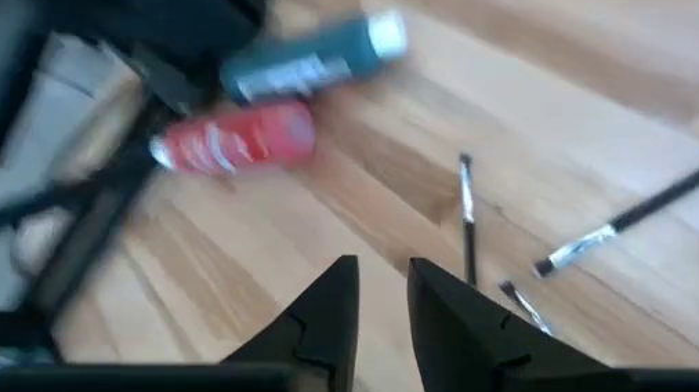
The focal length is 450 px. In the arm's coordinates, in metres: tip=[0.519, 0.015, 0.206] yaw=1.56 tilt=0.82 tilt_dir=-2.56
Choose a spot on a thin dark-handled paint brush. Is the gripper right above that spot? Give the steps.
Thin dark-handled paint brush: at (687, 184)
Where the gripper would land: (528, 309)
Offset right in the picture: about 0.092 m
Offset up in the picture: about 0.067 m
Picture right, in the arm's axes = (cos(yaw), sin(yaw)) = (cos(1.56), sin(1.56)) = (0.011, 1.000)
Picture up, in the arm's axes = (-sin(yaw), cos(yaw)) = (-1.000, 0.011)
Move = offset right * picture right + offset up * picture up = 0.092 * (0.011, 1.000) + 0.067 * (-1.000, 0.011) = (-0.066, 0.093) m
Target = tip + move = (0.519, 0.015) + (-0.066, 0.093) = (0.453, 0.108) m
Length of the move = sqrt((-0.066)^2 + 0.093^2) = 0.114 m
Lined up (within 0.02 m)? 0.114 >= 0.02, so no
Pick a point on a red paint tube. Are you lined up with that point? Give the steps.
Red paint tube: at (232, 141)
Where the gripper would land: (528, 309)
Offset right in the picture: about -0.210 m
Offset up in the picture: about 0.141 m
Picture right, in the arm's axes = (cos(yaw), sin(yaw)) = (cos(1.56), sin(1.56)) = (0.011, 1.000)
Picture up, in the arm's axes = (-sin(yaw), cos(yaw)) = (-1.000, 0.011)
Move = offset right * picture right + offset up * picture up = -0.210 * (0.011, 1.000) + 0.141 * (-1.000, 0.011) = (-0.143, -0.208) m
Target = tip + move = (0.519, 0.015) + (-0.143, -0.208) = (0.376, -0.193) m
Length of the move = sqrt((-0.143)^2 + (-0.208)^2) = 0.252 m
Lined up (within 0.02 m)? 0.252 >= 0.02, so no
